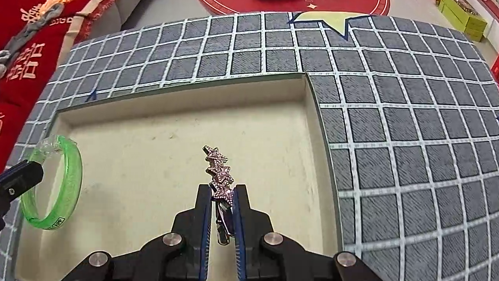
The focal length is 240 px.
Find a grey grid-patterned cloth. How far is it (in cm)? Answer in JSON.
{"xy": [422, 162], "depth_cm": 15.7}
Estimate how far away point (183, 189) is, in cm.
19.6
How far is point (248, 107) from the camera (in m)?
0.223
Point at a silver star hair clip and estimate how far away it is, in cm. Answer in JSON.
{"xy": [218, 168], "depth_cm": 13.4}
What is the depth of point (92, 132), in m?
0.258
